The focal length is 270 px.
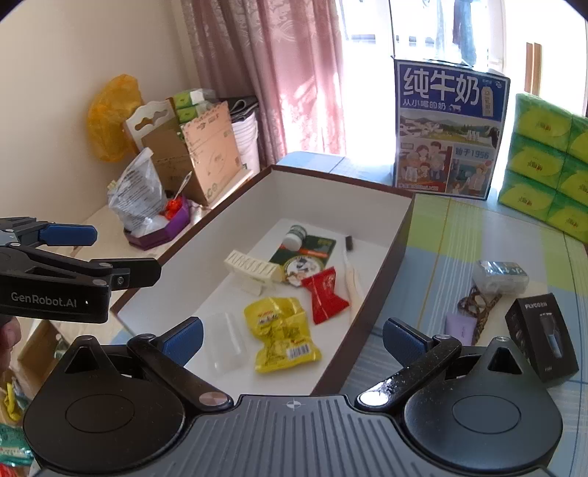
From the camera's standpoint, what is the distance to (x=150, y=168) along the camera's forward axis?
1.00 m

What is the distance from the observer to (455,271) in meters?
0.38

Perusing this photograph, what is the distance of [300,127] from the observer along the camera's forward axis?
1.54 metres

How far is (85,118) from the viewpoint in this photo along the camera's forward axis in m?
1.07

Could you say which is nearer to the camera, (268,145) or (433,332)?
(433,332)

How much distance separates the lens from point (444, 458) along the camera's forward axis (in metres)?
0.03

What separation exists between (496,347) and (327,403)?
0.06 meters

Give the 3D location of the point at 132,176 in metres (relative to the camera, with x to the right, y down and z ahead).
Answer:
(-0.656, -0.309, 0.953)

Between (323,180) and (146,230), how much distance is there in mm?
832

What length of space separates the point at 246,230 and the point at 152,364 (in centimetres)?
38.8

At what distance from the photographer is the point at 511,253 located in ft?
1.23

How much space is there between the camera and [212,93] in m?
1.23

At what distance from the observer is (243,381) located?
307 millimetres

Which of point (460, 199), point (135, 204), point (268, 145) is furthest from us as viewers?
point (268, 145)

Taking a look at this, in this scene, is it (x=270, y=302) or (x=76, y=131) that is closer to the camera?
(x=270, y=302)

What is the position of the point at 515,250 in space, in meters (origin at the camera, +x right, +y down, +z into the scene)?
(0.402, -0.002, 0.377)

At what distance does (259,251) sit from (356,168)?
33.0 cm
